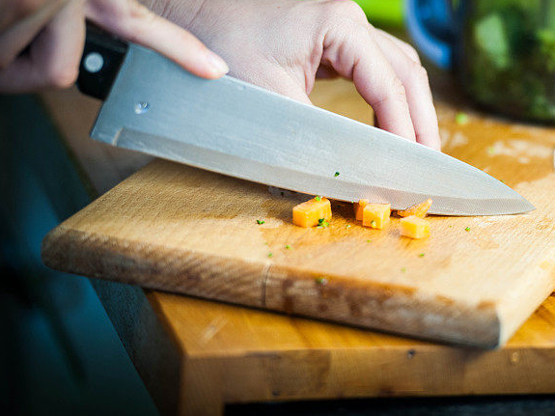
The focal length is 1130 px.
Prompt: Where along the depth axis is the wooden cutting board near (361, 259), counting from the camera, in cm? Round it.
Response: Approx. 53 centimeters

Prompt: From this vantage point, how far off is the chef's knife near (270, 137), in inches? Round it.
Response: Approx. 22 inches

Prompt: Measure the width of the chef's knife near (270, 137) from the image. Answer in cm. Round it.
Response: Approx. 4 centimeters

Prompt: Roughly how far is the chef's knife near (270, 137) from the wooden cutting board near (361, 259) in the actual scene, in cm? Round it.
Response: Approx. 8 centimeters

